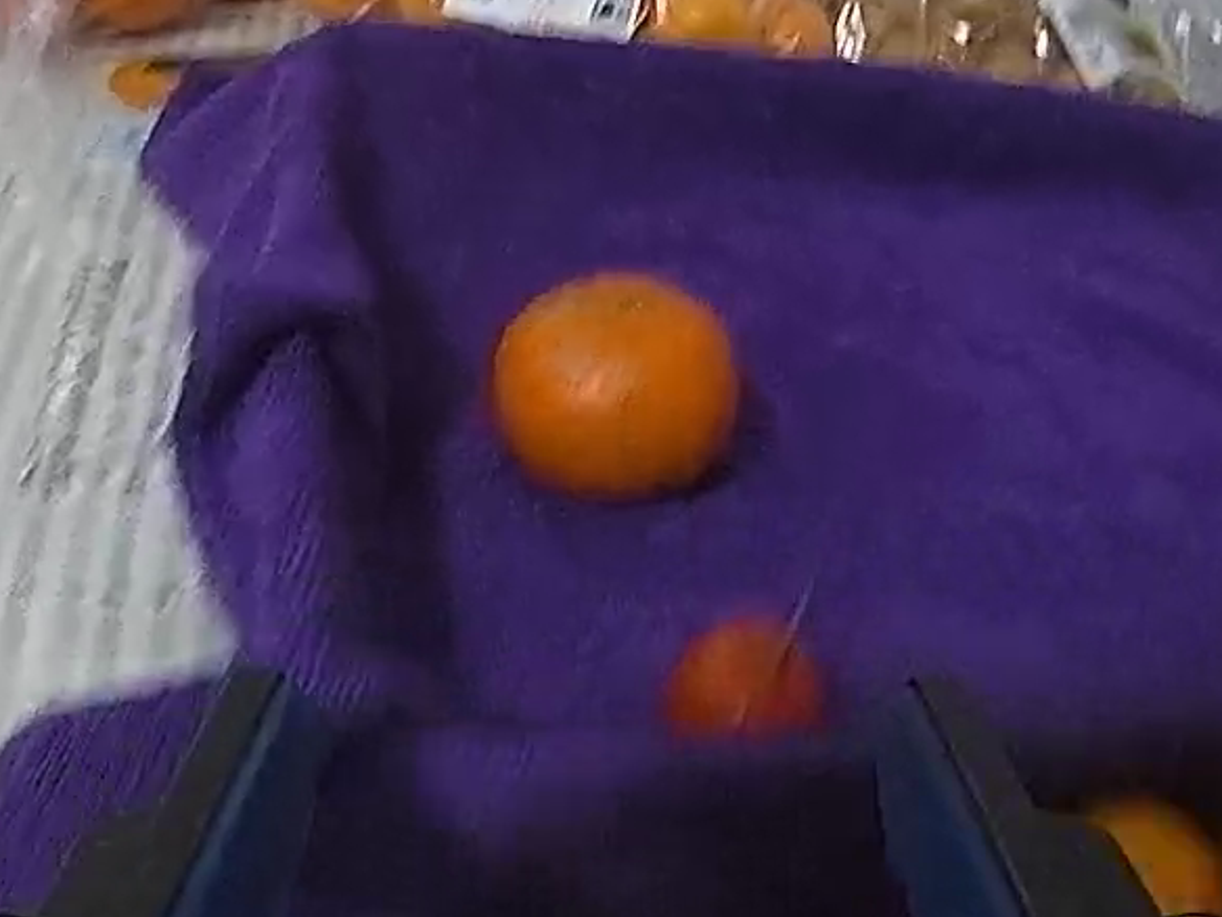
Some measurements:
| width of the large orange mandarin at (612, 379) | 42 millimetres |
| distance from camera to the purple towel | 278 millimetres |
